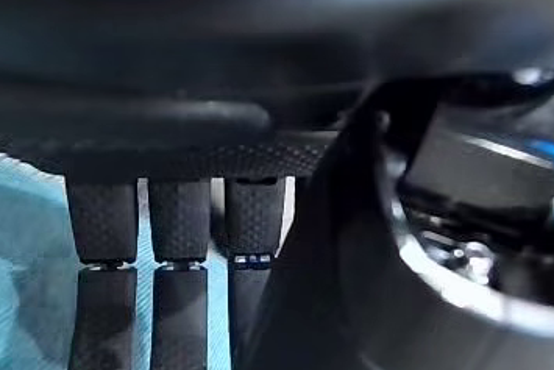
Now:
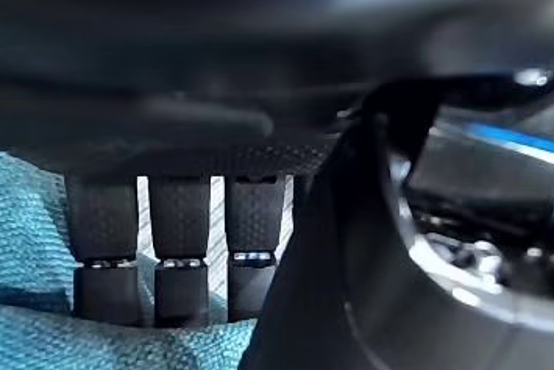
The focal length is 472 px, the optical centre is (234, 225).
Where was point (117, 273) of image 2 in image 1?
on the gripper
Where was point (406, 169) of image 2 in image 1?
moved
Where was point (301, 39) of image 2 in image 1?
on the gripper
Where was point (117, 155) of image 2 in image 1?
on the gripper
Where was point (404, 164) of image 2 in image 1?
moved
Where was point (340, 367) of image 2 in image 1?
on the gripper
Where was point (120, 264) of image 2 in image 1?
on the gripper
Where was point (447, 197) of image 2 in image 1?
on the gripper
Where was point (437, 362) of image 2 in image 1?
on the gripper
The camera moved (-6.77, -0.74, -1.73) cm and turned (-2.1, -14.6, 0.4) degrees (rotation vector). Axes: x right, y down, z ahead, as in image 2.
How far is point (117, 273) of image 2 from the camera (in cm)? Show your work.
Same point in image 1: it moves with the camera, so can't triangulate
Depth ≈ 11.2 cm
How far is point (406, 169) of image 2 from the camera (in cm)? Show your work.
Same point in image 1: it moved, so can't triangulate
Depth ≈ 6.1 cm
